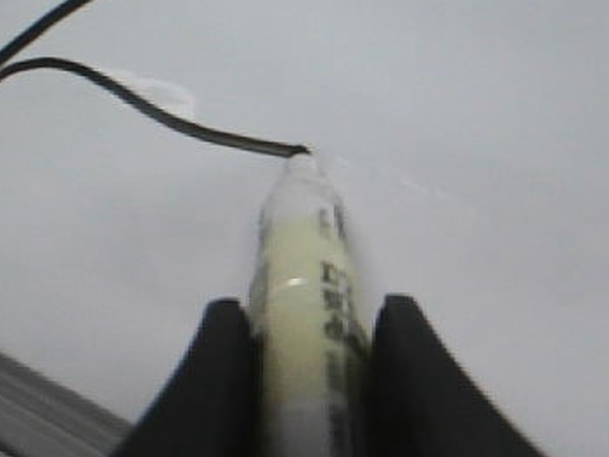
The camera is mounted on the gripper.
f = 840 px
Input: What's the as-the-crow-flies distance from the point at x=250, y=51 to the point at x=0, y=96?
[1] 13.6 centimetres
[2] 6.7 centimetres
Output: [2]
Input: Which is nearer in depth, the point at x=346, y=395 or the point at x=0, y=96?
[1] the point at x=0, y=96
[2] the point at x=346, y=395
Output: [2]
Input: what is distance of the point at x=250, y=51 to the camera
[1] 5.4 centimetres
[2] 17.9 centimetres
[3] 3.0 centimetres
[4] 9.9 centimetres
Output: [2]
Input: Estimate how far the point at x=47, y=59 lies from the point at x=346, y=395 in the physical scene.
[1] 5.9 centimetres
[2] 12.9 centimetres
[3] 4.0 centimetres
[4] 8.7 centimetres
Output: [2]
Input: Next: the point at x=199, y=442 or the point at x=267, y=333, which is closer to the camera?
[1] the point at x=199, y=442
[2] the point at x=267, y=333
Output: [1]
Input: Estimate depth: the point at x=301, y=352.
[1] 21.3 centimetres
[2] 5.5 centimetres
[3] 41.8 centimetres
[4] 10.8 centimetres
Output: [4]
